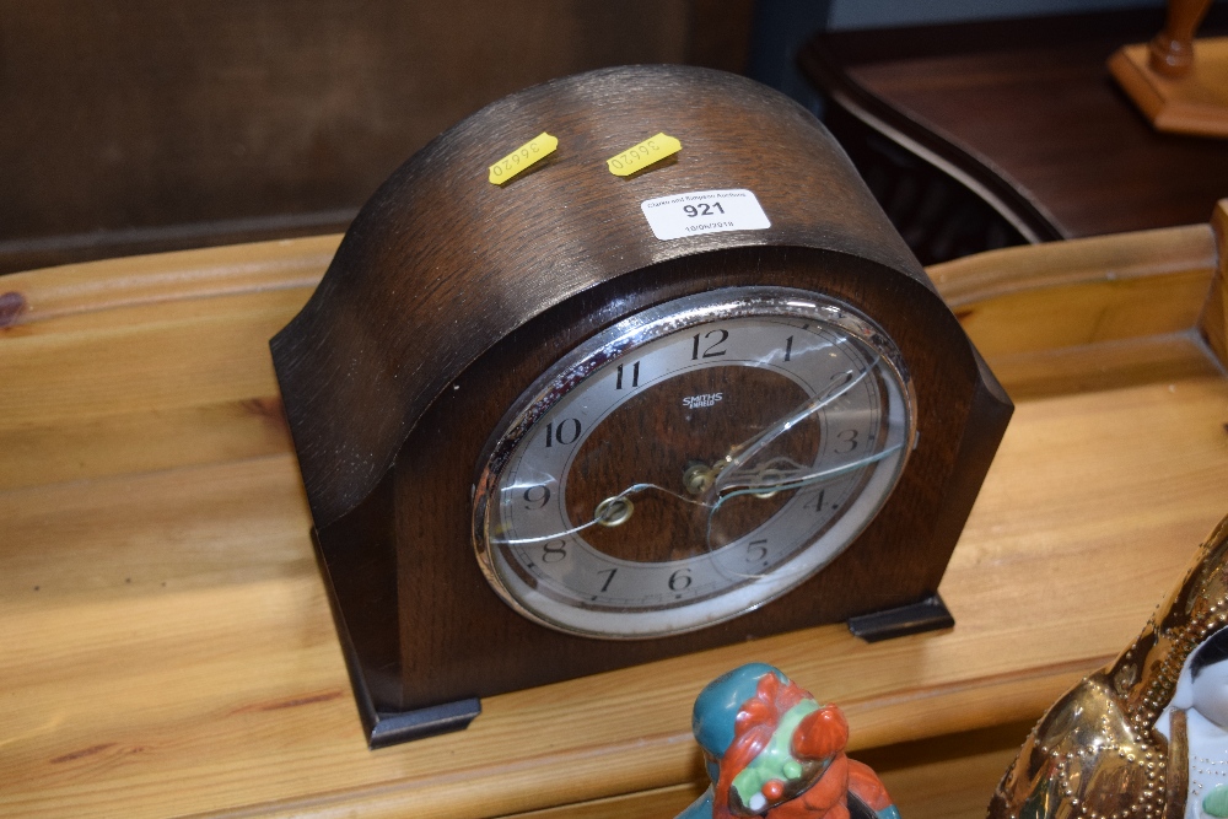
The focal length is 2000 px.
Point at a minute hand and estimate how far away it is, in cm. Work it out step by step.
Position in the image: (779, 430)
Edge pixels: (703, 499), (881, 356)
Span in pixels = √((881 − 703)² + (499 − 356)²) = 228 px
True span ≈ 8.3 cm
Distance from the camera = focal length × true span / span in pixels = 2000 × 8.3 / 228 = 72.8 cm
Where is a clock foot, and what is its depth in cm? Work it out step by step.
Position in the image: (421, 722)
Edge pixels: (367, 736), (480, 709)
Span in pixels = √((480 − 367)² + (736 − 709)²) = 116 px
True span ≈ 4.5 cm
Distance from the camera = focal length × true span / span in pixels = 2000 × 4.5 / 116 = 77.6 cm
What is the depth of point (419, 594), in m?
0.730
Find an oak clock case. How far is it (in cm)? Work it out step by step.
Position in the image: (621, 404)
Edge pixels: (308, 496), (941, 300)
Span in pixels = √((941 − 308)² + (496 − 300)²) = 663 px
True span ≈ 23.8 cm
Distance from the camera = focal length × true span / span in pixels = 2000 × 23.8 / 663 = 71.8 cm
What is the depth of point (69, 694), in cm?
77.4
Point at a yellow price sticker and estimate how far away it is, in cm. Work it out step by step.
Position in the image: (644, 155)
Edge pixels: (609, 168), (677, 140)
Span in pixels = √((677 − 609)² + (168 − 140)²) = 74 px
True span ≈ 2.6 cm
Distance from the camera = focal length × true span / span in pixels = 2000 × 2.6 / 74 = 70.3 cm
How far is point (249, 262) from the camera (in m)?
0.830
